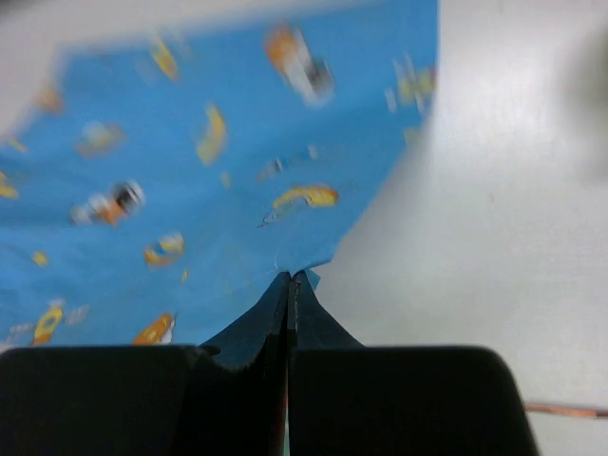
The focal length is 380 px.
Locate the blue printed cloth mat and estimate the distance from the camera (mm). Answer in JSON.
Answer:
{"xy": [191, 142], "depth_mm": 402}

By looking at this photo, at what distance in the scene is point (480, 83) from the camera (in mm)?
330

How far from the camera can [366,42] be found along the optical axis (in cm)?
35.5

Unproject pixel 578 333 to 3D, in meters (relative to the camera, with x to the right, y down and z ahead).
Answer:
(0.228, 0.086, 0.311)

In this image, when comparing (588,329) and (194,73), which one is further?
(194,73)

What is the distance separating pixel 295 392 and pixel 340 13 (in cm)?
40.1

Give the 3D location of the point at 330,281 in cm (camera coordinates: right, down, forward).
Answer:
(2.5, 5.2, 38.6)

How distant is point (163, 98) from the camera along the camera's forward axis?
0.41 m

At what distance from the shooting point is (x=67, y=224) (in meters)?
0.43

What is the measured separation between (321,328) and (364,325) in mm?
302

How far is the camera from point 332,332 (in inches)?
3.39

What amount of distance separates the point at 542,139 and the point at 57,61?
22.11 inches

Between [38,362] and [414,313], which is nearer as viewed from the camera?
[38,362]

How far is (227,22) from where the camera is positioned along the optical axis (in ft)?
1.31

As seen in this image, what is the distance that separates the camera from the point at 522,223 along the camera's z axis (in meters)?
0.32

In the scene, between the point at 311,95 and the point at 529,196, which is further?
the point at 311,95

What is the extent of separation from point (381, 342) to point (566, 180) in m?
0.22

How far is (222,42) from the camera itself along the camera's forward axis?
0.40m
